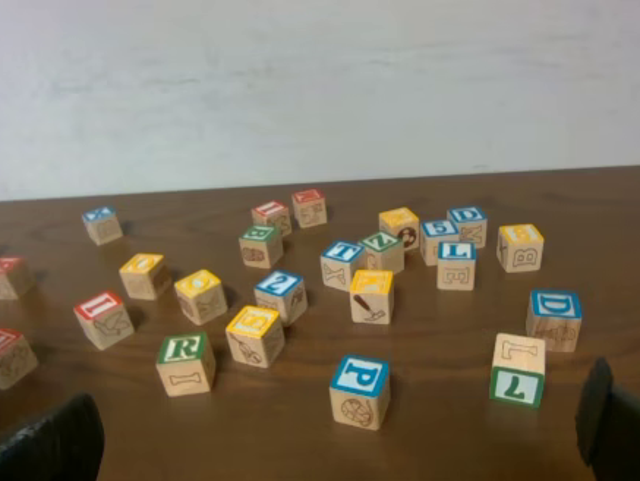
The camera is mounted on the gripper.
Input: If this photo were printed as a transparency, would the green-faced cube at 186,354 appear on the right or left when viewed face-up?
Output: Left
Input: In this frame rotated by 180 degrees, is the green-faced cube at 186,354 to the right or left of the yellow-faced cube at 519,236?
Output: Right
